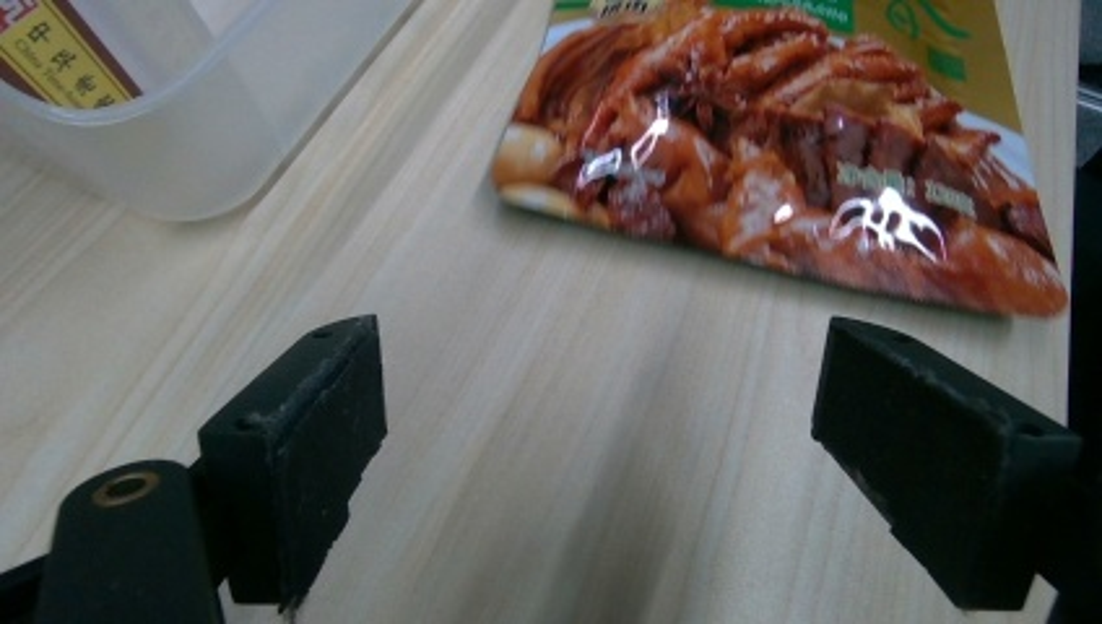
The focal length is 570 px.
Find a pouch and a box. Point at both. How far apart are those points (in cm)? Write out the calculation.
Pouch: pixel (778, 141), depth ≈ 16.4 cm
Box: pixel (58, 50), depth ≈ 13.1 cm
Difference across the image ≈ 18.1 cm
Depth difference = 16.4 - 13.1 = 3.3 cm
Straight-line distance = √(difference across the image² + depth difference²) = √(18.1² + 3.3²) = 18.4 cm
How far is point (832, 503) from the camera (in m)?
0.14
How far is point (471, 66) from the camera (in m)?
0.19
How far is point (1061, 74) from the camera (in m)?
0.21
